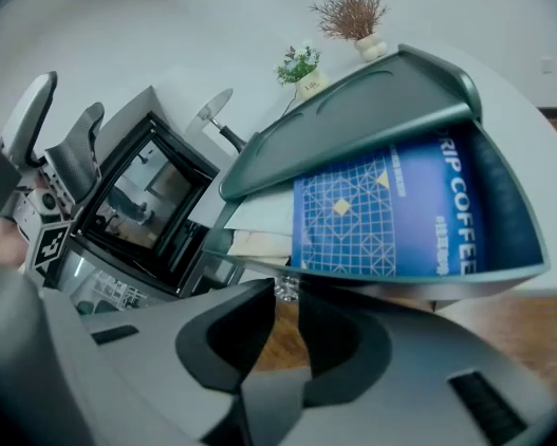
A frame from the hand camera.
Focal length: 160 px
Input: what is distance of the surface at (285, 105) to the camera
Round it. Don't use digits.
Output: sixty-five centimetres
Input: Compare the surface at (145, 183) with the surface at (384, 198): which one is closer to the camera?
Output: the surface at (384, 198)
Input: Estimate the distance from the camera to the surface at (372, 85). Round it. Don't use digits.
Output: nine centimetres
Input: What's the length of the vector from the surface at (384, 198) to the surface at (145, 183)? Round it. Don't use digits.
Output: one hundred eighty-seven centimetres
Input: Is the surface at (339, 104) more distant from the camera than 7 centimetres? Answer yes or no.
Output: yes
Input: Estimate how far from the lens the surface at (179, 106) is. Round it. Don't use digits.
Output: thirty-one centimetres
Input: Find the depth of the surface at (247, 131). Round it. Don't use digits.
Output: eighty-nine centimetres
